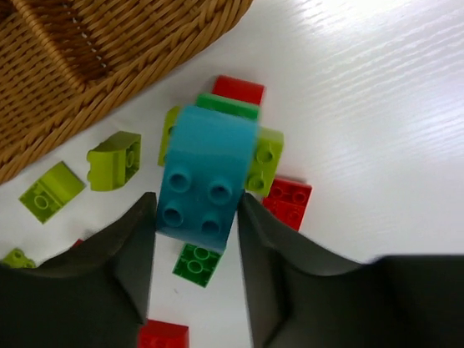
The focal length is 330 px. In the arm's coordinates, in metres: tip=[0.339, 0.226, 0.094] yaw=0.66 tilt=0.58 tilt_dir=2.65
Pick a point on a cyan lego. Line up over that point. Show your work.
Cyan lego: at (201, 171)
Spot straight below the gripper: (196, 199)
Error right in the picture: about 0.007 m
Error up in the picture: about 0.020 m
Picture right, in the arm's axes = (cos(yaw), sin(yaw)) = (cos(0.66), sin(0.66)) = (0.790, 0.613)
Picture up, in the arm's axes = (-sin(yaw), cos(yaw)) = (-0.613, 0.790)
Move = error right * picture right + error up * picture up = 0.007 * (0.790, 0.613) + 0.020 * (-0.613, 0.790) = (-0.007, 0.020) m
Goal = tip + move = (0.339, 0.226) + (-0.007, 0.020) = (0.332, 0.246) m
Distance to move = sqrt((-0.007)^2 + 0.020^2) = 0.021 m
Lined up already (within 0.02 m)? 0.021 >= 0.02, so no
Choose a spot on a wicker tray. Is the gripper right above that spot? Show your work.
Wicker tray: at (138, 22)
Spot straight below the gripper: (196, 199)
Error right in the picture: about -0.066 m
Error up in the picture: about 0.079 m
Picture right, in the arm's axes = (cos(yaw), sin(yaw)) = (cos(0.66), sin(0.66)) = (0.790, 0.613)
Picture up, in the arm's axes = (-sin(yaw), cos(yaw)) = (-0.613, 0.790)
Move = error right * picture right + error up * picture up = -0.066 * (0.790, 0.613) + 0.079 * (-0.613, 0.790) = (-0.101, 0.022) m
Goal = tip + move = (0.339, 0.226) + (-0.101, 0.022) = (0.238, 0.248) m
Distance to move = sqrt((-0.101)^2 + 0.022^2) = 0.103 m
Lined up (within 0.02 m)? 0.103 >= 0.02, so no
